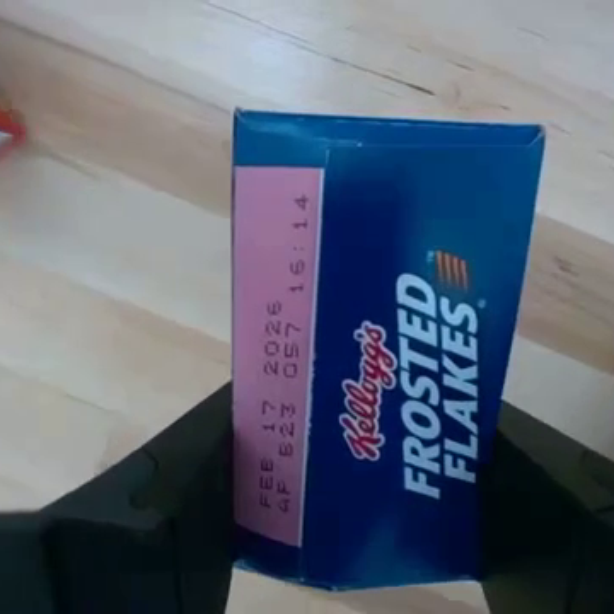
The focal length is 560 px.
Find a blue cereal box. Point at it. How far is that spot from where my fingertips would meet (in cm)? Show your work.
Where the fingertips would meet: at (342, 408), depth ≈ 10.9 cm
Blue cereal box: at (384, 203), depth ≈ 7.5 cm
Ahead = object depth - fingertip depth = 7.5 - 10.9 = -3.4 cm
Right of the fingertips ≈ 0.2 cm
Down from the fingertips ≈ -3.3 cm
Distance = √(ahead² + right² + down²) = √((-3.4)² + 0.2² + (-3.3)²) = 4.7 cm
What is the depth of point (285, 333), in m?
0.080
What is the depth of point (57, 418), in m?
0.220
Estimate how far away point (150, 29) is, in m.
0.192
